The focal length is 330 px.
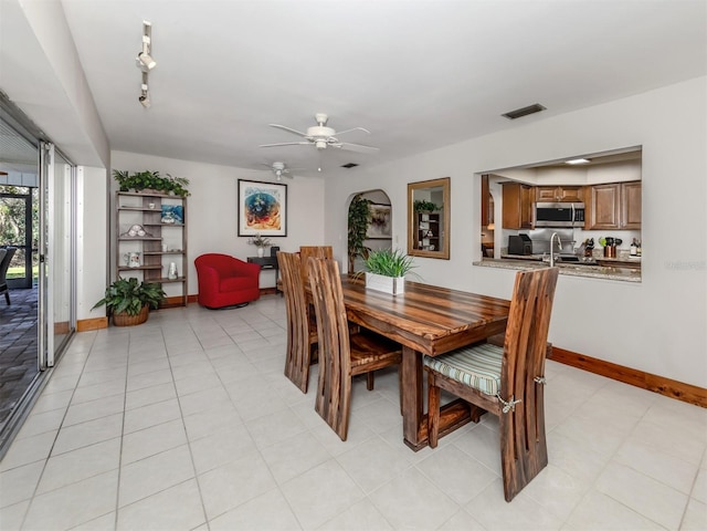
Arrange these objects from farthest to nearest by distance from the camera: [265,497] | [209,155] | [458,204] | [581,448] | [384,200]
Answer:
[384,200] → [209,155] → [458,204] → [581,448] → [265,497]

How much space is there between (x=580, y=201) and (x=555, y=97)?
130 inches

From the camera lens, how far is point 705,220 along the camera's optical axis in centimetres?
245

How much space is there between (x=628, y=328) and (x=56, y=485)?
4.05m

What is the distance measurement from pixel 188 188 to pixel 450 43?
16.0 ft

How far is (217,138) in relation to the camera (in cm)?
423

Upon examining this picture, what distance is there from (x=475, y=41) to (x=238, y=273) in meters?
4.78

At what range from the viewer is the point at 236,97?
9.66 feet

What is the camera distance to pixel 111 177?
16.1 feet

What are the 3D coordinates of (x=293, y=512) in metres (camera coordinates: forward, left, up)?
(1.46, 0.27, -1.09)

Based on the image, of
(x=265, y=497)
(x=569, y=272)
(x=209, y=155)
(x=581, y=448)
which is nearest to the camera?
(x=265, y=497)

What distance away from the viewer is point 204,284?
5.20m

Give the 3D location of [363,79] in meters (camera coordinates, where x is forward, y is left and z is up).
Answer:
(2.57, -0.08, 1.45)

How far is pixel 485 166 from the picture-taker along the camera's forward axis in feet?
12.9

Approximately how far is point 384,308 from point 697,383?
2504mm

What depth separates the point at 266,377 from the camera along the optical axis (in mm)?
2818

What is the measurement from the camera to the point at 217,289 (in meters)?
5.04

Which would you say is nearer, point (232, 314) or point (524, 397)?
point (524, 397)

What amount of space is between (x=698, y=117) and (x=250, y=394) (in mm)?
3964

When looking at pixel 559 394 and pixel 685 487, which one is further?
pixel 559 394

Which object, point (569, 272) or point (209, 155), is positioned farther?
point (209, 155)

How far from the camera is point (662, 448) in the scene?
1.92 m

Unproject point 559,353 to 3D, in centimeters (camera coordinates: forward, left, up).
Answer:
(330, -206, -88)
